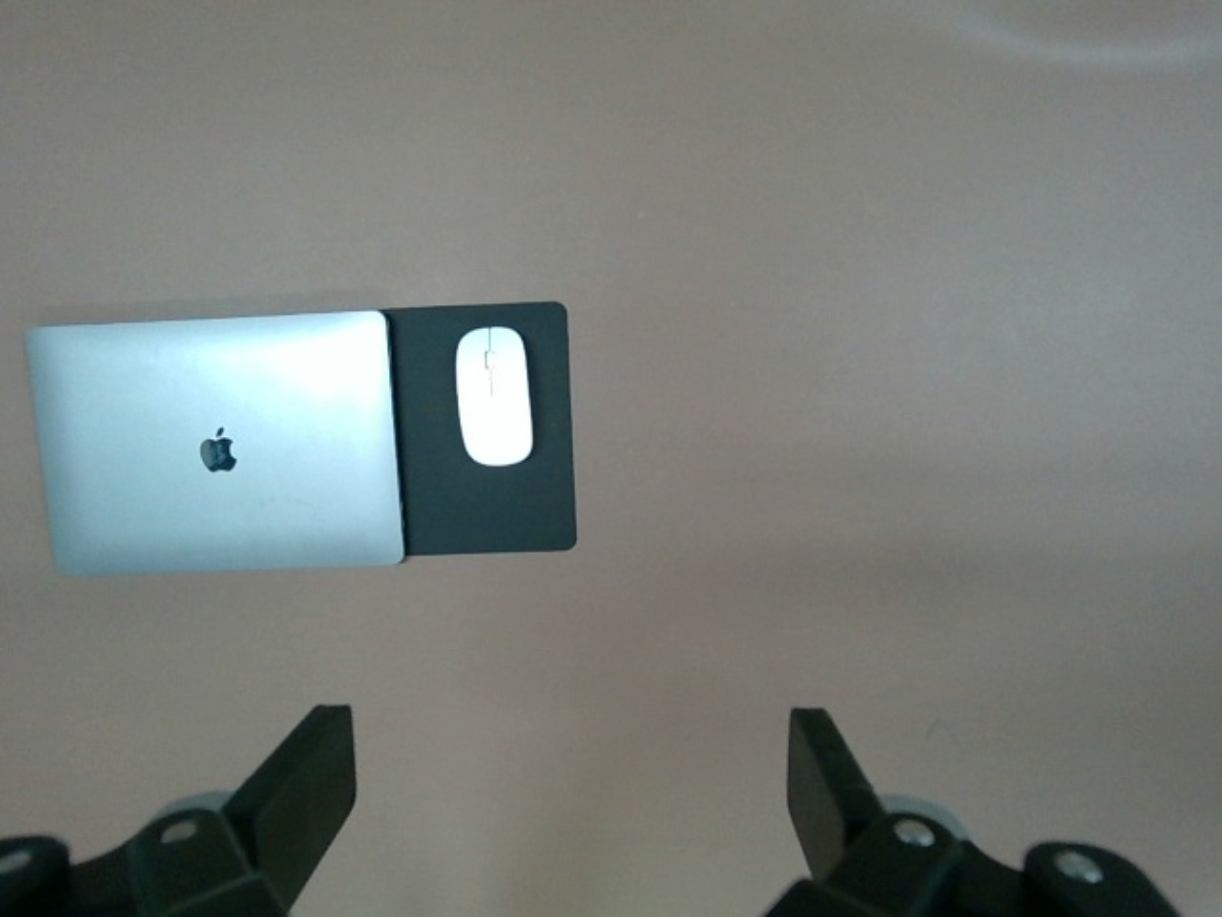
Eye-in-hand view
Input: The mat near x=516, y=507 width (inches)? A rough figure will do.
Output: Around 6 inches.
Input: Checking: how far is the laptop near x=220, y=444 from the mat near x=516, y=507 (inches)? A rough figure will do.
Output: Around 10 inches.
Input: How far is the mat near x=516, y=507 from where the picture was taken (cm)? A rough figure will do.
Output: Around 63 centimeters.
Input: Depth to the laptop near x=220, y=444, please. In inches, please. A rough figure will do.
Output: Around 24 inches.
